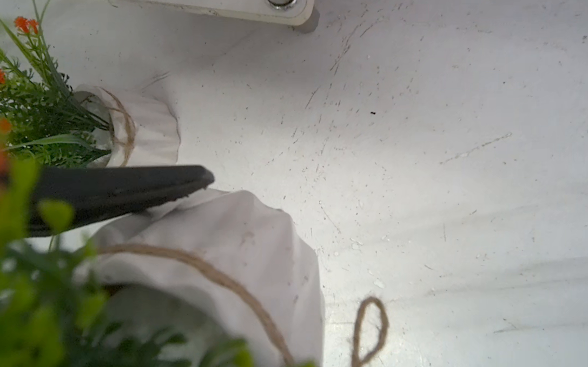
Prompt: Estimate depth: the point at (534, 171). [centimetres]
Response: 28 cm

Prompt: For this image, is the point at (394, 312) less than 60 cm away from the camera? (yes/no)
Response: yes

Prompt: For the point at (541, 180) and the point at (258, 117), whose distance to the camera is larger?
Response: the point at (258, 117)

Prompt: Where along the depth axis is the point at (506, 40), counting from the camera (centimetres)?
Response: 28 cm

